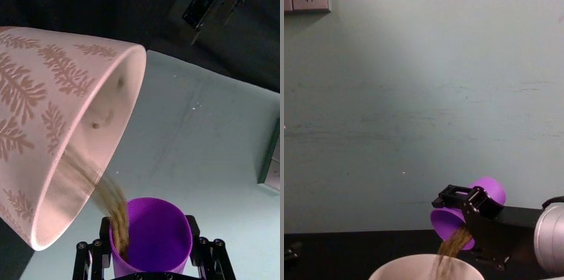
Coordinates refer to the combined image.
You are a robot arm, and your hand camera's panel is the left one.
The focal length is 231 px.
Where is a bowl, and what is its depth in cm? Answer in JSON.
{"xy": [15, 116], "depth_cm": 9.0}
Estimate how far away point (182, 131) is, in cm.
78.7
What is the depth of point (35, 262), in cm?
67.3
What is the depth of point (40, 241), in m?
0.12
